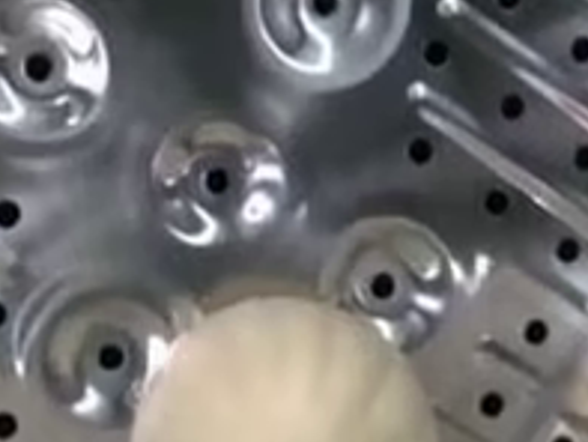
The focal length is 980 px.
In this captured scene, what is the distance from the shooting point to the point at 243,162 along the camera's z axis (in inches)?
9.78

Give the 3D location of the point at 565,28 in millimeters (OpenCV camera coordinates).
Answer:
(71, -51, 260)

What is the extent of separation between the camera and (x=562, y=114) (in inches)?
10.36

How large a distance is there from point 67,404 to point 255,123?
86 mm

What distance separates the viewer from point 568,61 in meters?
0.262

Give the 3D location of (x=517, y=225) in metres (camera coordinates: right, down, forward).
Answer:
(0.060, 0.001, 0.265)

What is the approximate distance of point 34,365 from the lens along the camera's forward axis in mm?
245

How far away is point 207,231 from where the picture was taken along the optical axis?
24.9 centimetres

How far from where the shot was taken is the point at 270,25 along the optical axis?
0.246 metres

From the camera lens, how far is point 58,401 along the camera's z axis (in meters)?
0.247

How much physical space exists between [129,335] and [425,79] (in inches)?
3.97

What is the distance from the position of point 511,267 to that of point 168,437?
0.337 feet

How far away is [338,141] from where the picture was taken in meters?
0.253

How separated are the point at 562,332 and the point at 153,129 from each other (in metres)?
0.124

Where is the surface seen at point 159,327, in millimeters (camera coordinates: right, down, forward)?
(-35, 27, 249)

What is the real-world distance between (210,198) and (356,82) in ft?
0.157

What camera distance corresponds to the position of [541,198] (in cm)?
26.5
